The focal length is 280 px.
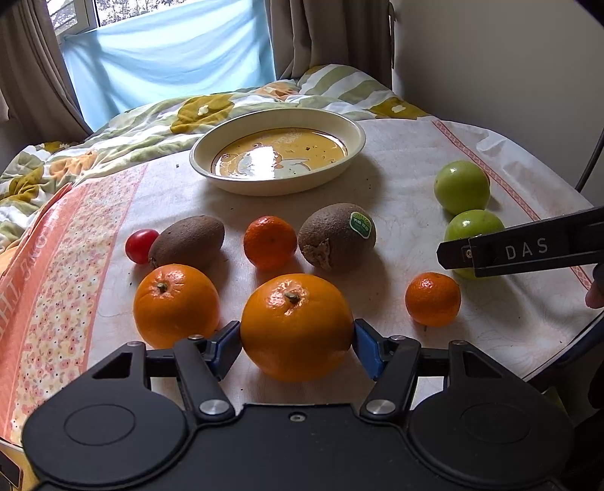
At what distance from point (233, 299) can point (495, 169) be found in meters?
0.365

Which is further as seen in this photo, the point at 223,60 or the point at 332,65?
the point at 223,60

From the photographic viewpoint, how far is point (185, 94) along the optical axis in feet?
4.132

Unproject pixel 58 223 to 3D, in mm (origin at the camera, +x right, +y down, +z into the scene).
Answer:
(-346, -55, 296)

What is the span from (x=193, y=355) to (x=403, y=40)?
59.94 inches

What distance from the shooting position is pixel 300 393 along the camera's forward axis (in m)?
0.151

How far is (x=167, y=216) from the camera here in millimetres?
270

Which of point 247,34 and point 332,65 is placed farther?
point 247,34

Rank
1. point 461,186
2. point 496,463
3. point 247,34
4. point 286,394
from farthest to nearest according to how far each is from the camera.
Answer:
point 247,34 → point 461,186 → point 286,394 → point 496,463

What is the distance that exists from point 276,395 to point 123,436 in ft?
0.384

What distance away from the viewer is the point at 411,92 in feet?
3.642

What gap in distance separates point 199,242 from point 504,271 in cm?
19.3

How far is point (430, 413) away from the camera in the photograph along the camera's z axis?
5.5 cm

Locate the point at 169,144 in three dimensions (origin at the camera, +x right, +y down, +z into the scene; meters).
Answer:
(-0.404, -0.373, 0.771)

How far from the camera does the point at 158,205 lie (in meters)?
0.286

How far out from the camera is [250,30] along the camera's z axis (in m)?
1.095

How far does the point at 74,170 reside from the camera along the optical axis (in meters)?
0.771

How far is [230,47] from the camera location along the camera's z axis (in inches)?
45.11

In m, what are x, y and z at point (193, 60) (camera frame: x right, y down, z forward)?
(-0.556, -1.074, 1.147)

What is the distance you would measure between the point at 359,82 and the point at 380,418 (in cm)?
117.8

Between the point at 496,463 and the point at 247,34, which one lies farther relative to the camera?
the point at 247,34

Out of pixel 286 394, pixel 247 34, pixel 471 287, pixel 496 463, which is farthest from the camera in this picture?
pixel 247 34

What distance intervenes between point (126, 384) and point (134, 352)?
0.93 inches
